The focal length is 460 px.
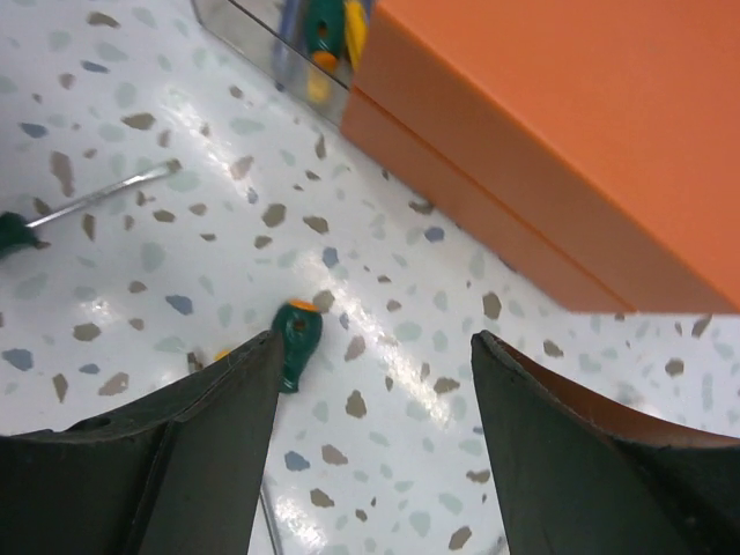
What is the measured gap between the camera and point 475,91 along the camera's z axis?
8.04 inches

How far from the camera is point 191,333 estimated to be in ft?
1.01

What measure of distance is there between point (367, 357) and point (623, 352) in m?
0.21

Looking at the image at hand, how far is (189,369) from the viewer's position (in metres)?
0.31

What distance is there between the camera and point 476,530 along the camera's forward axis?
340 millimetres

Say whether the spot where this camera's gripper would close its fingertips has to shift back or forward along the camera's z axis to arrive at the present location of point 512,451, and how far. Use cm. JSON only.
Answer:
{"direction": "back", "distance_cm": 4.5}

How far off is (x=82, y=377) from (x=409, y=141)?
0.26 m

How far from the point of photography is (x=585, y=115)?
21.1 cm

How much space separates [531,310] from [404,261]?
0.360 ft

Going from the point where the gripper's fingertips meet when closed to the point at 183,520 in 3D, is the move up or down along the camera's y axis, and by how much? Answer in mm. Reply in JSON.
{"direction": "down", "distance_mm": 22}

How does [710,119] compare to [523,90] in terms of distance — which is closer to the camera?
[523,90]

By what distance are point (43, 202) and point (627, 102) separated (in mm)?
351

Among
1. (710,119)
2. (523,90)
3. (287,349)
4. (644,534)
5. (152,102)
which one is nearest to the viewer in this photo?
(644,534)

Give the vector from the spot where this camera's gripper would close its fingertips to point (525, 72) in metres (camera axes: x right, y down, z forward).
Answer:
(0.068, -0.115, 0.057)

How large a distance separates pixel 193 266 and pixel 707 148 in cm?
30.9

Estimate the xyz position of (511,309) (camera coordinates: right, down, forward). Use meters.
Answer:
(0.104, 0.019, 0.356)

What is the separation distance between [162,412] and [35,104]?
0.32 m

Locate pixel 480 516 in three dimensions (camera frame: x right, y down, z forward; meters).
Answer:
(0.076, 0.175, 0.341)

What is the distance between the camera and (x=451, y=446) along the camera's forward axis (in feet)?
1.12

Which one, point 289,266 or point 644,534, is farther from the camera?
point 289,266

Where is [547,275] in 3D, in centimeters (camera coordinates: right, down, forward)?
(12.0, -0.6, 32.4)

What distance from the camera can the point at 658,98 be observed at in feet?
0.72

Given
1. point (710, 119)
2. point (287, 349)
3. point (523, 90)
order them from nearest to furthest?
point (523, 90) < point (710, 119) < point (287, 349)

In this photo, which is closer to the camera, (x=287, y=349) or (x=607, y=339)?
(x=287, y=349)

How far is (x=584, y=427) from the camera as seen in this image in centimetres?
7.1

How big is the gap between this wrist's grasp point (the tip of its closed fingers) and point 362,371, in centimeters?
18.7

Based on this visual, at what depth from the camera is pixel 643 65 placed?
8.67 inches
